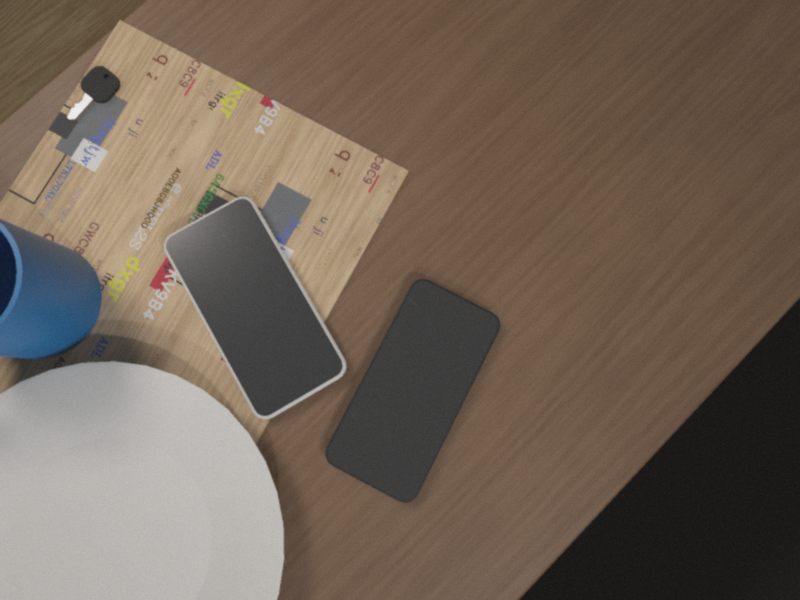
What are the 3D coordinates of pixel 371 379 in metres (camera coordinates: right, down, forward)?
(-0.020, 0.056, 0.436)

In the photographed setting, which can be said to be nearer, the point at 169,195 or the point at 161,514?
the point at 161,514

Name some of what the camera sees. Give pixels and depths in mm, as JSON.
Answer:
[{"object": "phone", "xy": [413, 390], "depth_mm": 436}]

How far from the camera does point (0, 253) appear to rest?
0.435 m

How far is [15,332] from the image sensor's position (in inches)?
14.37

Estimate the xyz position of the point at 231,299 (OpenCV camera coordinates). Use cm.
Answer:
(-12.1, 0.0, 44.1)

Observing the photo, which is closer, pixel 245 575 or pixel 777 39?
pixel 245 575

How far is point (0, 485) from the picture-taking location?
42.1cm

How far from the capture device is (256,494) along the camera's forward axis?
414mm

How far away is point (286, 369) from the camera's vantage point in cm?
43.5

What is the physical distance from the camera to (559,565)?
1034mm

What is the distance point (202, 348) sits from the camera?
17.49 inches

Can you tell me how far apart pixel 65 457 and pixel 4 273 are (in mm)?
140

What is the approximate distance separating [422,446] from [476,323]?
95mm

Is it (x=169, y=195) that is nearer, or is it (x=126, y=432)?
(x=126, y=432)

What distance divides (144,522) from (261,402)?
11.3cm

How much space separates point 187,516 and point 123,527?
0.044 metres

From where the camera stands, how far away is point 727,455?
2.919 feet
